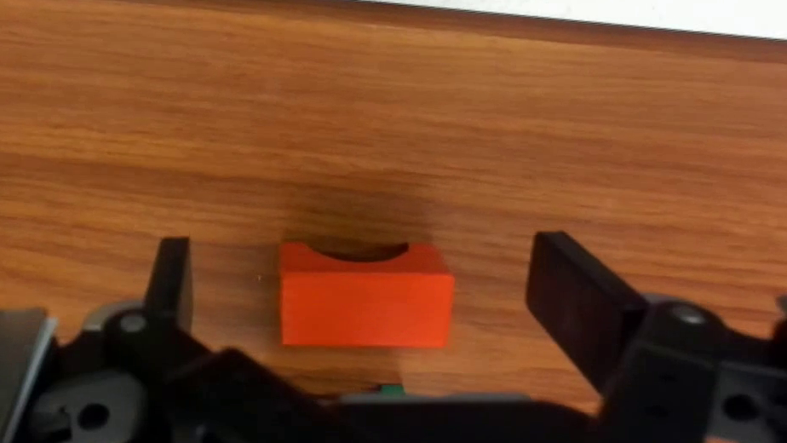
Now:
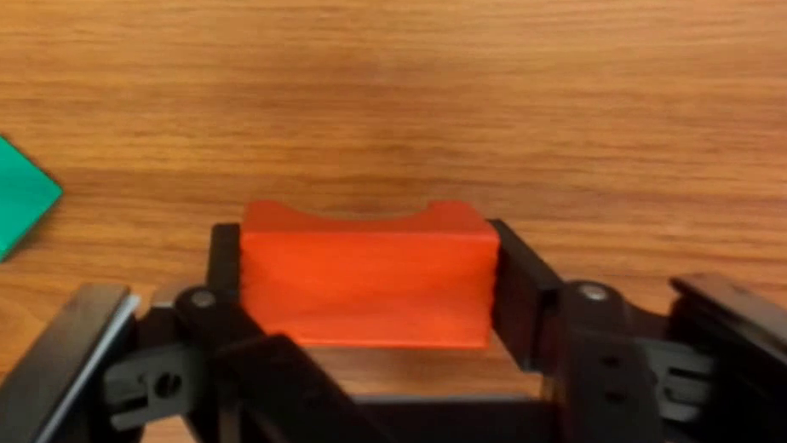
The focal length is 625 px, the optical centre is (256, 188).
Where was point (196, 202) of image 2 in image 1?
[103, 188]
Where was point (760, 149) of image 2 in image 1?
[563, 181]
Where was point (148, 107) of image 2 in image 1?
[66, 104]
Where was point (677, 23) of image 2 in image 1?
[505, 74]
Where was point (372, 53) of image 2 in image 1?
[261, 75]
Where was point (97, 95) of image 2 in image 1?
[21, 89]
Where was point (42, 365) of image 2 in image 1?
on the gripper
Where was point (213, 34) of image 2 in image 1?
[126, 46]
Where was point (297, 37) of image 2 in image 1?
[199, 55]
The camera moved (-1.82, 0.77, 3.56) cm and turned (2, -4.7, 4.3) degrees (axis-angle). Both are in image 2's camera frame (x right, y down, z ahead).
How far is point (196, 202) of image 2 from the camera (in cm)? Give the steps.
Match in image 1: (103, 188)
Lens distortion: small
Corrected for the turn = (103, 188) rotated by (-2, 4.7, -4.3) degrees = (157, 219)
Disparity in x = 157 − 196 = -39 px
Pixels from centre = 157 − 256 = -99 px
Depth = (focal length × move right − pixels from centre × move ahead) ÷ disparity = (625 × (-1.82) − (-99) × 3.56) ÷ (-39) = (-1137.5 − (-352.44)) ÷ (-39) = -785.06 ÷ (-39) = 20.1 cm
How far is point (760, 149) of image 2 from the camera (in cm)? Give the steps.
Match in image 1: (563, 181)
Lens distortion: small
Corrected for the turn = (563, 181) rotated by (-2, 4.7, -4.3) degrees = (629, 177)
Disparity in x = 629 − 760 = -131 px
Pixels from centre = 629 − 256 = 373 px
Depth = (focal length × move right − pixels from centre × move ahead) ÷ disparity = (625 × (-1.82) − 373 × 3.56) ÷ (-131) = (-1137.5 − 1327.88) ÷ (-131) = -2465.38 ÷ (-131) = 18.8 cm
